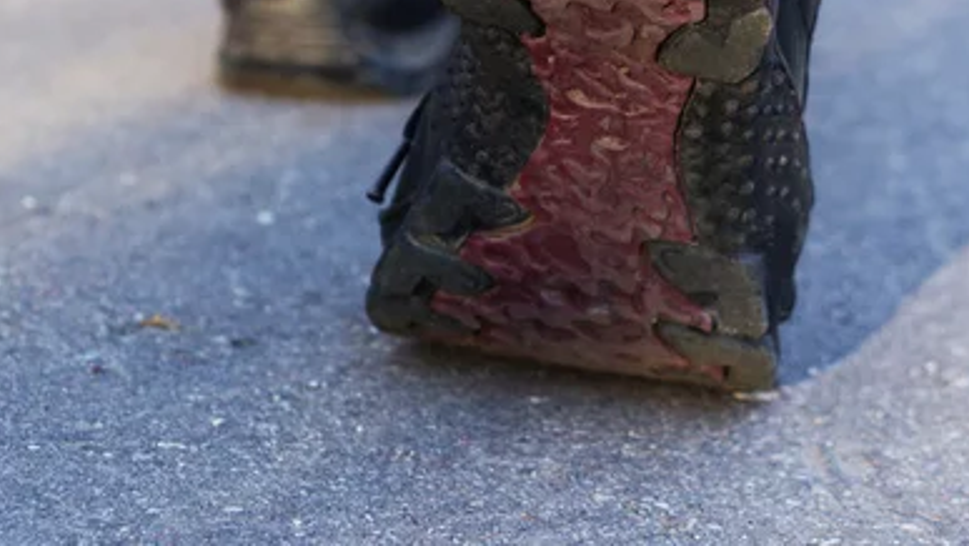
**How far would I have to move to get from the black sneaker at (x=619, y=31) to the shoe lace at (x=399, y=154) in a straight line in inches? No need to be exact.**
About 5 in.

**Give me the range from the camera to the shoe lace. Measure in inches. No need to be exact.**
About 38 in.

